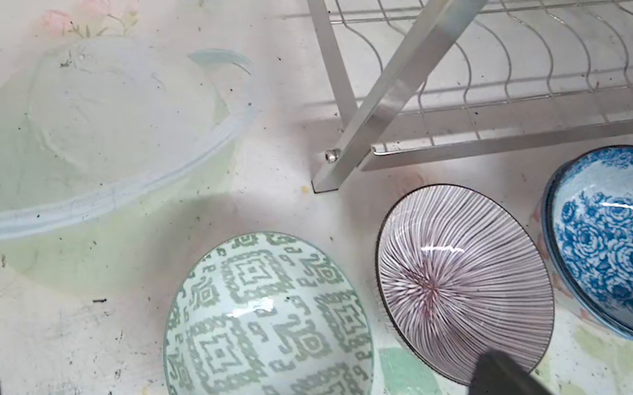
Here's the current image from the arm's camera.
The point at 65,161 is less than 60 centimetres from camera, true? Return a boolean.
true
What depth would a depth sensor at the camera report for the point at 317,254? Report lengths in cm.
approximately 31.3 centimetres
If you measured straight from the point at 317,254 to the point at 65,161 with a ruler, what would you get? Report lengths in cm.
approximately 19.4 centimetres
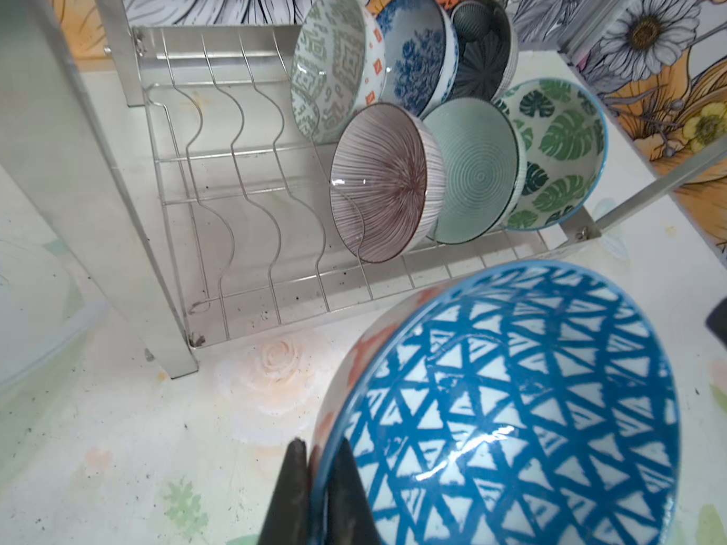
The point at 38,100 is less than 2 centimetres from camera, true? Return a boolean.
false
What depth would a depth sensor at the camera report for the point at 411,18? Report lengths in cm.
approximately 34.8 centimetres
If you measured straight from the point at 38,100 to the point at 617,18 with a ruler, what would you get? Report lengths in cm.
approximately 80.9 centimetres
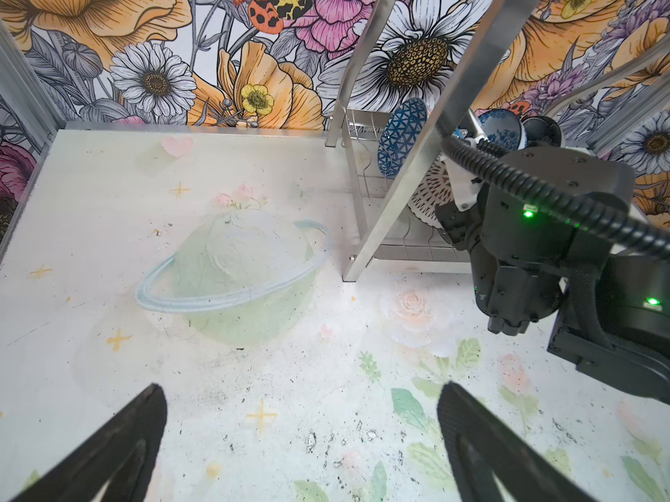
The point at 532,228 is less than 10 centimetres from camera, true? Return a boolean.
false
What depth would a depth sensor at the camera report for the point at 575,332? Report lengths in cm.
approximately 20.5 centimetres
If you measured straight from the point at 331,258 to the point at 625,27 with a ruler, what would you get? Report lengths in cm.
approximately 64.8 centimetres
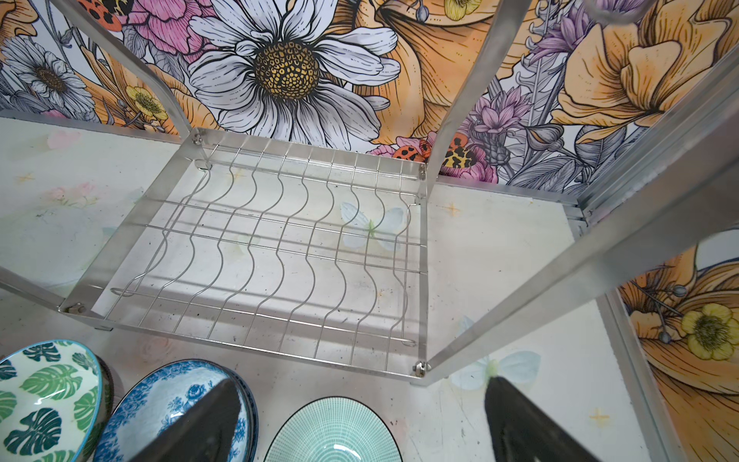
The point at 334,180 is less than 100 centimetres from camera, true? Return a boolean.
true
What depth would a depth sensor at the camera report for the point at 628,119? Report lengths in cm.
approximately 38.5 centimetres
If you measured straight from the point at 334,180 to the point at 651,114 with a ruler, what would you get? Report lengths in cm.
approximately 47.4 centimetres
